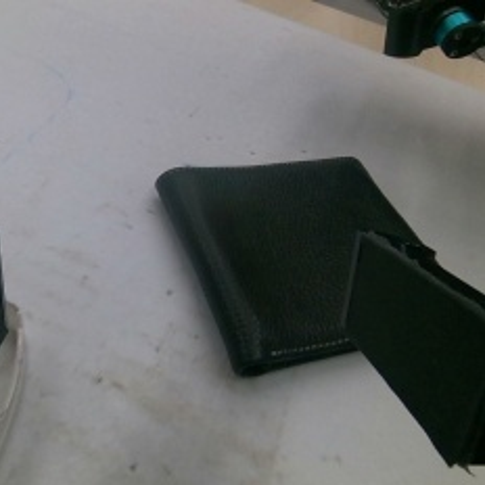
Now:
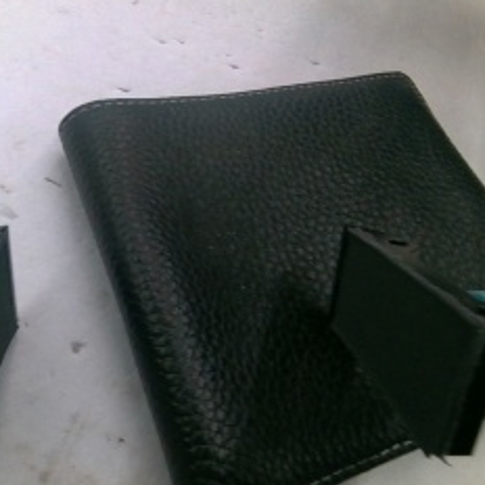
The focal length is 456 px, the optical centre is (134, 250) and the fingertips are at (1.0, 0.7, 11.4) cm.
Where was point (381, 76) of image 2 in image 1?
[341, 159]
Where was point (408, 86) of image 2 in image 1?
[358, 165]
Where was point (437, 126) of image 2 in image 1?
[376, 186]
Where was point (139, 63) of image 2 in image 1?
[195, 150]
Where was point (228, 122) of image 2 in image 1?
[250, 180]
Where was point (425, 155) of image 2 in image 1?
[368, 201]
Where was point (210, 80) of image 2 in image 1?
[238, 160]
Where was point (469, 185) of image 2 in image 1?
[394, 217]
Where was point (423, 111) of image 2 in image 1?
[367, 178]
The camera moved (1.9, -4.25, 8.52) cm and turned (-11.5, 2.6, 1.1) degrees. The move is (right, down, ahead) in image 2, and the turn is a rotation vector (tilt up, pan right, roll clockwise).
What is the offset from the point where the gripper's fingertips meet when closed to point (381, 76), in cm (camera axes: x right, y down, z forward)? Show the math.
In image 1: (341, 159)
Lens distortion: small
Without the rotation = (341, 159) rotated by (11.5, -2.6, -1.1) degrees = (326, 57)
Shift in x = 326 − 381 = -55 px
Pixels from centre = 326 − 134 = 192 px
Depth = (focal length × move right − pixels from centre × move ahead) ÷ shift = (456 × 1.9 − 192 × 8.52) ÷ (-55) = (866.4 − 1635.84) ÷ (-55) = -769.44 ÷ (-55) = 14.0 cm
Right of the camera = (x − centre x) × depth ÷ focal length = (381 − 134) × 14.0 ÷ 456 = 7.6 cm
Down from the camera = (y − centre y) × depth ÷ focal length = (76 − 250) × 14.0 ÷ 456 = -5.3 cm
From the fingertips = (right, down, depth) − fingertips = (7.6, -5.3, 14.0) − (1.0, 0.7, 11.4) = (6.6, -6.0, 2.6) cm
If I closed now, would that point be between the fingertips? no
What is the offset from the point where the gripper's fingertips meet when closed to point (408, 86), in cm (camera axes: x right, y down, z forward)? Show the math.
In image 1: (358, 165)
Lens distortion: small
Without the rotation = (358, 165) rotated by (11.5, -2.6, -1.1) degrees = (343, 64)
Shift in x = 343 − 408 = -65 px
Pixels from centre = 343 − 134 = 209 px
Depth = (focal length × move right − pixels from centre × move ahead) ÷ shift = (456 × 1.9 − 209 × 8.52) ÷ (-65) = (866.4 − 1780.68) ÷ (-65) = -914.28 ÷ (-65) = 14.1 cm
Right of the camera = (x − centre x) × depth ÷ focal length = (408 − 134) × 14.1 ÷ 456 = 8.5 cm
Down from the camera = (y − centre y) × depth ÷ focal length = (86 − 250) × 14.1 ÷ 456 = -5.1 cm
From the fingertips = (right, down, depth) − fingertips = (8.5, -5.1, 14.1) − (1.0, 0.7, 11.4) = (7.5, -5.8, 2.7) cm
If I closed now, would that point be between the fingertips? no
